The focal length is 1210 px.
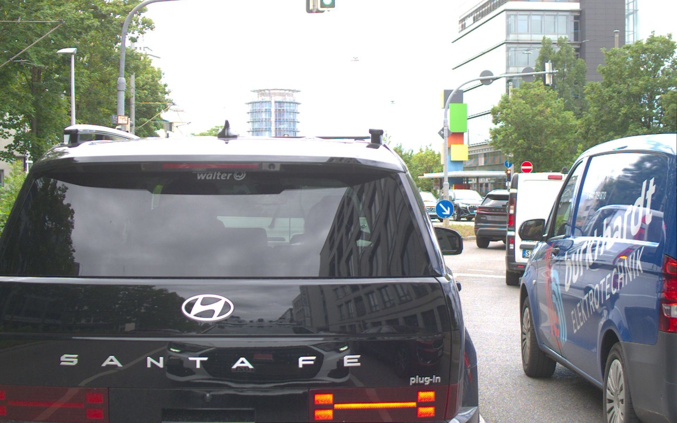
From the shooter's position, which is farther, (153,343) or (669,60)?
(669,60)

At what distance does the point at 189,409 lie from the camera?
12.3 ft

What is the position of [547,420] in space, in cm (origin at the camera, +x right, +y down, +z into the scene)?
(143, 143, 818)

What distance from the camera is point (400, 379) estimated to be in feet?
12.1

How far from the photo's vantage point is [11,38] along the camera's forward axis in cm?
4187

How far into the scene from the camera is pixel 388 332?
380cm

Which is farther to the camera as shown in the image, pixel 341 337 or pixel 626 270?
pixel 626 270

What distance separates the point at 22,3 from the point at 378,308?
3956 cm

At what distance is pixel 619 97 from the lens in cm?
6464

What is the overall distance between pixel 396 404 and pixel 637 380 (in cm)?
305

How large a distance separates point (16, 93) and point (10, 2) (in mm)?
3727

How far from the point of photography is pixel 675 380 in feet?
19.0

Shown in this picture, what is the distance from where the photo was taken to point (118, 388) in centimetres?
380

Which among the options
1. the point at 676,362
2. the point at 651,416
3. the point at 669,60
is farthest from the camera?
the point at 669,60

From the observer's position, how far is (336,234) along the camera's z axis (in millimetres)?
4001

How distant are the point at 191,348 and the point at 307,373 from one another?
380 mm

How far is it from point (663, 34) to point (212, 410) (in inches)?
2597

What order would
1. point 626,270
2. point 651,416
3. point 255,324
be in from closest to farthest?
point 255,324
point 651,416
point 626,270

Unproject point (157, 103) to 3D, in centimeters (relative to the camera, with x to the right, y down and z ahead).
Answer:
(-1150, -661, 7769)

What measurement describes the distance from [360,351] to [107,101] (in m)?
57.3

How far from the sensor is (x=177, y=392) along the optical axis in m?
3.83

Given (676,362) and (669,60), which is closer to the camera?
(676,362)

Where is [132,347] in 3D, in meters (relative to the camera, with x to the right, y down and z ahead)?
(-0.63, 0.43, 3.71)
